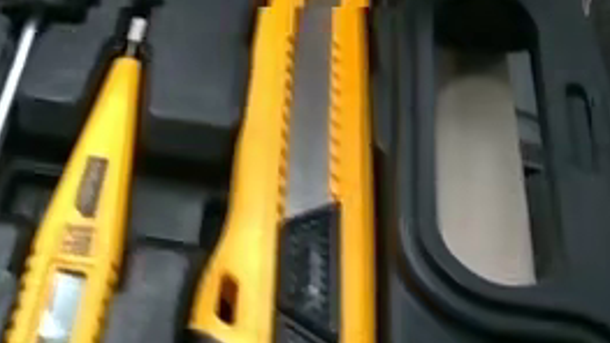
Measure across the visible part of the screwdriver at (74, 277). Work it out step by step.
Real span ≈ 1.8 cm
Endpoints: (26, 265), (114, 288)
Apparent span = √((114 − 26)² + (288 − 265)²) = 91 px
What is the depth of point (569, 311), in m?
0.179
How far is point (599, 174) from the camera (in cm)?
20.4
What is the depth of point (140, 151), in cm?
21.3
